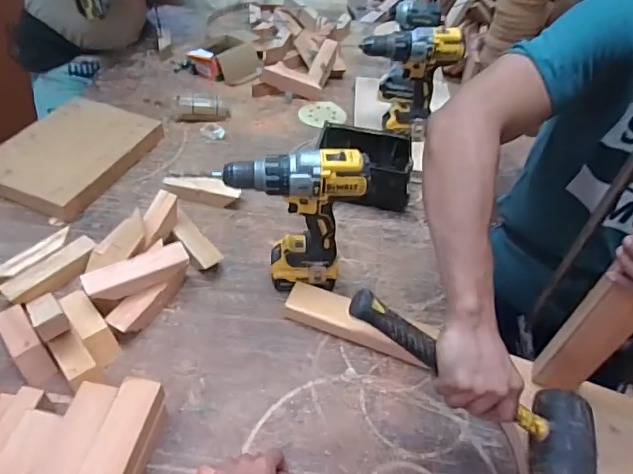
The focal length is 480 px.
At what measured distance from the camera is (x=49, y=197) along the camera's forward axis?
2.862 ft

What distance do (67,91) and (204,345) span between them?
3.453 ft

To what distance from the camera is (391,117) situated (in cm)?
110.9

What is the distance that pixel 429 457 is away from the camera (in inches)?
25.36

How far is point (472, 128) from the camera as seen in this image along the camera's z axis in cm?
57.4

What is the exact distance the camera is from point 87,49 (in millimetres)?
1349

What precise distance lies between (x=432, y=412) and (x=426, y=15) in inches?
33.35

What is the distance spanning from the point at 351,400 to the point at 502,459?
20.9cm

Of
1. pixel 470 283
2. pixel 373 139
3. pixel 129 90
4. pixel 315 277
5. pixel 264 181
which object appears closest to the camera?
pixel 470 283

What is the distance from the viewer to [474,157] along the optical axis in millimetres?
558

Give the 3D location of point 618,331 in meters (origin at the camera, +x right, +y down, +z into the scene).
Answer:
(0.354, 0.112, 0.585)

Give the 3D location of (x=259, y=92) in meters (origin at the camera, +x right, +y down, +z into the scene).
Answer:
(-0.153, -0.387, 1.269)

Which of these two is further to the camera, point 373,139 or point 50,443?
point 373,139

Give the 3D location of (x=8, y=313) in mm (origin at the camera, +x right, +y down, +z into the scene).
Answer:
(-465, 116, 692)

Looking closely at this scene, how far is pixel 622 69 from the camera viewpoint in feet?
2.057

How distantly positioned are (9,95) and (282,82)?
143.1 cm

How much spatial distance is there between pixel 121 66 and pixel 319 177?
3.083 feet

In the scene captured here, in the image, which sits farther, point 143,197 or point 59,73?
point 59,73

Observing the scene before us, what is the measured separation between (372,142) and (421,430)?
56.6 centimetres

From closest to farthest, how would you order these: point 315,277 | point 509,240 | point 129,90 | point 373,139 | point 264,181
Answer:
point 264,181, point 315,277, point 509,240, point 373,139, point 129,90

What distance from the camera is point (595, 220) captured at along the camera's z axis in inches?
25.57

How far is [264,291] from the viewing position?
2.688 feet

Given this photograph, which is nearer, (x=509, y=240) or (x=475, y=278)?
(x=475, y=278)
